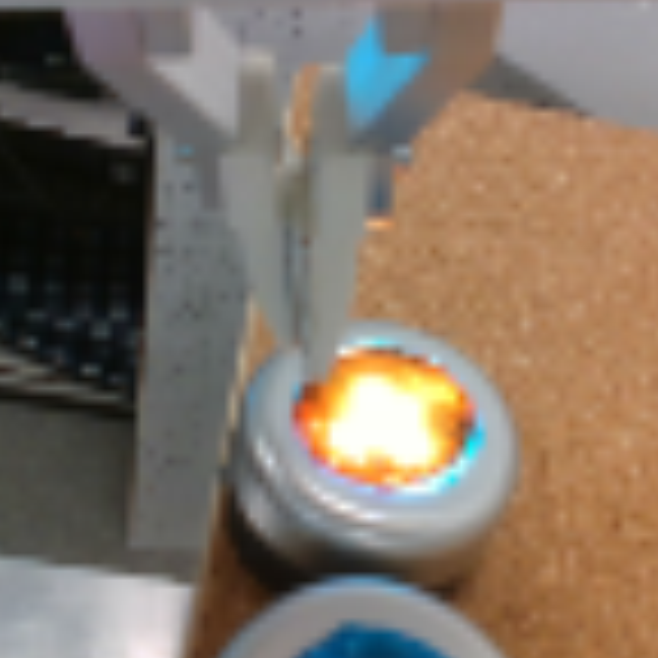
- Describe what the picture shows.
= A gripper's fingers reach down to a round silver-grey object with a brightly glowing orange and yellow center, with a similar object with a blue center partly in view, on a brown cork-like surface.
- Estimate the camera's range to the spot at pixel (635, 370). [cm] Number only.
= 30.7
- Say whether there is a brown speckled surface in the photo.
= Yes, there is a brown speckled surface.
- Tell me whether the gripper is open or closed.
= Closed or nearly closed
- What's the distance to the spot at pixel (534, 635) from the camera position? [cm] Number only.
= 23.8
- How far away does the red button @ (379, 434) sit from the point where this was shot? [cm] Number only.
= 22.1
